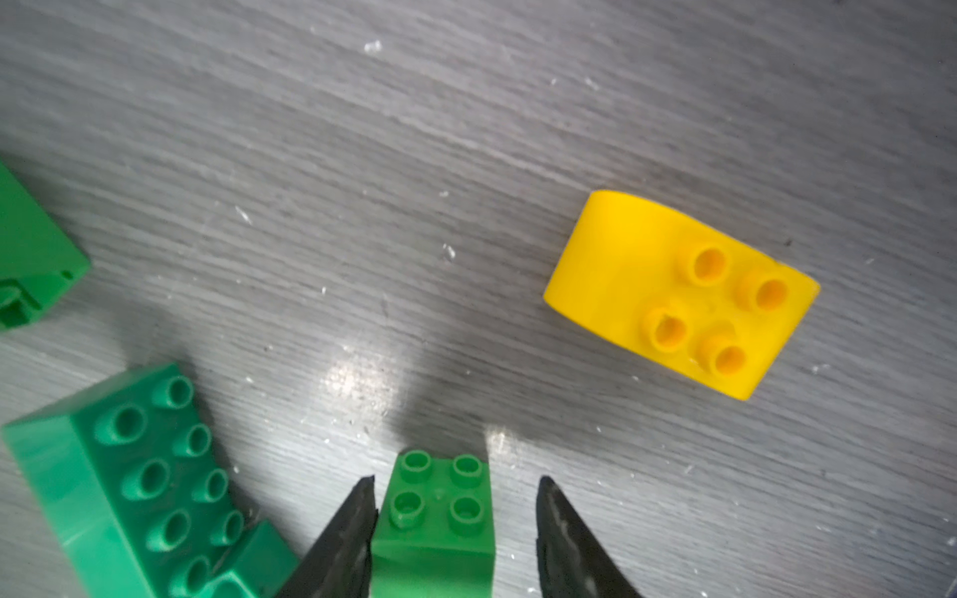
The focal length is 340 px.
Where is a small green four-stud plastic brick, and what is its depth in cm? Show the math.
Position in the image: (437, 517)
Opposite edges: (377, 523), (493, 523)
Span in the image = 493 - 377 = 116 px
Physical span ≈ 3.0 cm
Distance from the camera = focal length * physical span / span in the image = 340 * 3.0 / 116 = 8.8 cm
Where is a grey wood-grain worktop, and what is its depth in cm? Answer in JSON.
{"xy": [467, 129], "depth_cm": 9.0}
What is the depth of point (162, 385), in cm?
9.8
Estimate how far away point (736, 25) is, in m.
0.08
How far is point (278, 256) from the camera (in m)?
0.10
